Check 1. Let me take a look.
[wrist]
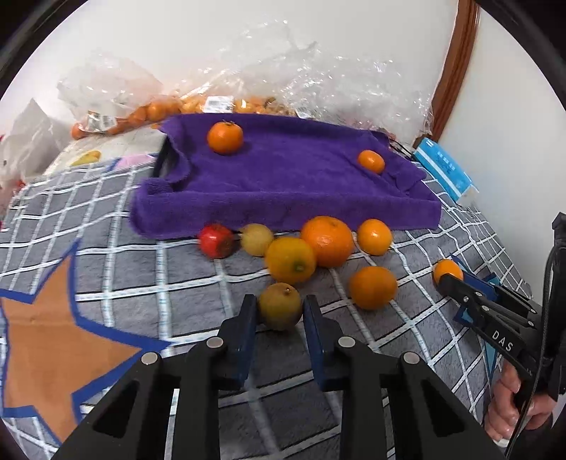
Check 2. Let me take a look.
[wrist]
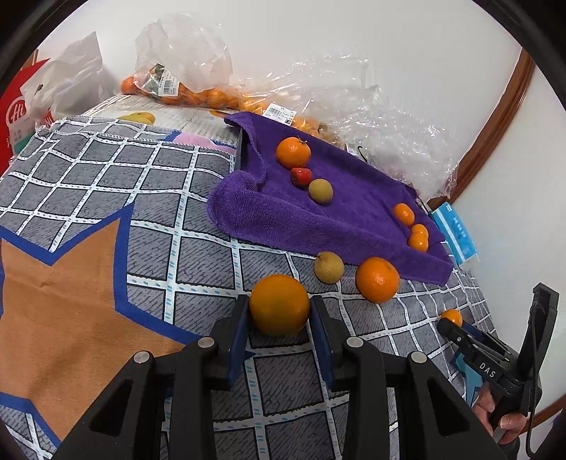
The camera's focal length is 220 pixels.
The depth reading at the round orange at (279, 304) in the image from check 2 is one hundred three millimetres.
